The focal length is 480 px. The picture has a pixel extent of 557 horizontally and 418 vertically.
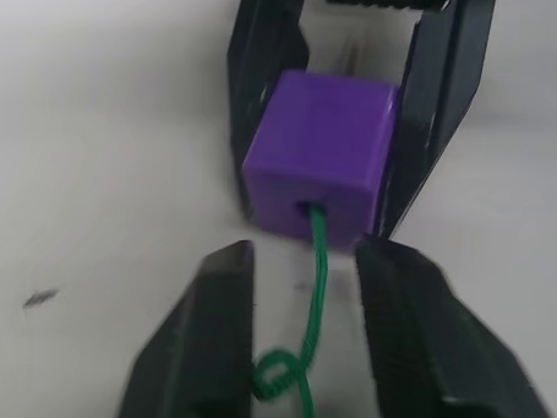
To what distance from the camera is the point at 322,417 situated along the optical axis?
0.312 ft

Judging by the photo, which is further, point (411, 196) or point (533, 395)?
point (411, 196)

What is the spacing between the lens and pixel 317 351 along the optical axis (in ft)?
0.341

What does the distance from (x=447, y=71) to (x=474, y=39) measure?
1.1 cm

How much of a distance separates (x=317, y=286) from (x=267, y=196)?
2.3 centimetres

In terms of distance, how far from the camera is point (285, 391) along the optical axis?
0.096m

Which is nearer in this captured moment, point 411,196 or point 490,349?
point 490,349

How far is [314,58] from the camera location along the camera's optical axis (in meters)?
0.161

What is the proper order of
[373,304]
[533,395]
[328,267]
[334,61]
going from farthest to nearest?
[334,61]
[328,267]
[373,304]
[533,395]

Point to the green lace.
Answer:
[304, 389]

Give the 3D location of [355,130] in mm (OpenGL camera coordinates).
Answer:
(17, 17, -106)

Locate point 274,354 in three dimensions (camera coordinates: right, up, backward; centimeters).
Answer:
(-0.1, -3.0, -9.9)

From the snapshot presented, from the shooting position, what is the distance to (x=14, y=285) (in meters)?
0.118

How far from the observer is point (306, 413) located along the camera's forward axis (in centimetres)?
9.3

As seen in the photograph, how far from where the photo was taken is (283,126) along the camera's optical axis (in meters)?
0.109

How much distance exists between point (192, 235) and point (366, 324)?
56 mm

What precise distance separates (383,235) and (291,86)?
0.134ft

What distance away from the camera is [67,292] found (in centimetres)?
11.7
